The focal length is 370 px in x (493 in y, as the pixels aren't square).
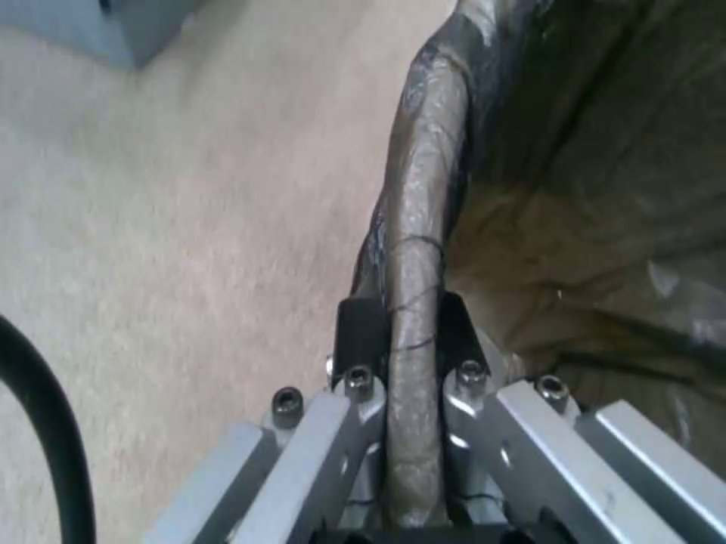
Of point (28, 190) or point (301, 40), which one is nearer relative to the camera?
point (28, 190)

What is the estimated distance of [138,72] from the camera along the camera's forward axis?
23.34 inches

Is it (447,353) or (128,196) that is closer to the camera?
(447,353)

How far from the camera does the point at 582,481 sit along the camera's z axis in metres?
0.067

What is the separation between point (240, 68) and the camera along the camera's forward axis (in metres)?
0.607

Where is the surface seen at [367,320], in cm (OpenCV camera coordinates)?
(0.1, 1.1, 12.0)

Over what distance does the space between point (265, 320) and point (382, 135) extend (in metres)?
0.281

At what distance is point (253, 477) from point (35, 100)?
0.679 metres

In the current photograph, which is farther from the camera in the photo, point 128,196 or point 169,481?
point 128,196

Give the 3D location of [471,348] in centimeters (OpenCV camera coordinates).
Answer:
(3.2, 1.6, 11.0)

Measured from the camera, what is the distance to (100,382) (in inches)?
15.49

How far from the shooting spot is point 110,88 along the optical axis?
0.568 m

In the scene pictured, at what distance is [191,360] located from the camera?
415mm

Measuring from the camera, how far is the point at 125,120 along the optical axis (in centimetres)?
54.7

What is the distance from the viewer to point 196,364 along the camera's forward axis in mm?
414

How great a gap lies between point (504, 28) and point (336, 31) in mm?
586

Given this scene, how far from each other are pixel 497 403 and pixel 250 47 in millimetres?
668

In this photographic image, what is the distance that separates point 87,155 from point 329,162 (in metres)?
0.339

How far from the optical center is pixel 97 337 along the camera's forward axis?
414 mm

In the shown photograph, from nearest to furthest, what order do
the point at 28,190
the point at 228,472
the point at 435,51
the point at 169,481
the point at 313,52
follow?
the point at 228,472
the point at 435,51
the point at 169,481
the point at 28,190
the point at 313,52

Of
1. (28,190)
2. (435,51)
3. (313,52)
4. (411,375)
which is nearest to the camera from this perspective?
(411,375)

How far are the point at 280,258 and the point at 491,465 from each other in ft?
1.368

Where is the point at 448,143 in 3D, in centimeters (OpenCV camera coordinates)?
(2.7, -3.1, 11.7)
